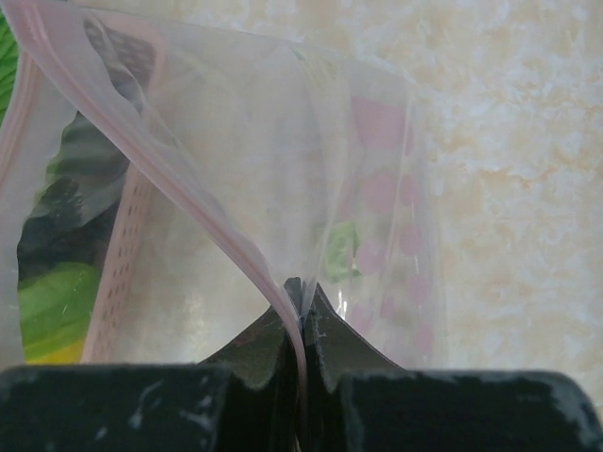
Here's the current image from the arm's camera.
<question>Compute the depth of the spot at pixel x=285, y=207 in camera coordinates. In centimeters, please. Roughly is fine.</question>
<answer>35 cm from the camera.</answer>
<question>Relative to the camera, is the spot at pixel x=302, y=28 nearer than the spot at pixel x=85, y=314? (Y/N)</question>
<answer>N</answer>
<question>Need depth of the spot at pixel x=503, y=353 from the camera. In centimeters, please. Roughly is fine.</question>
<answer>37 cm or so.</answer>
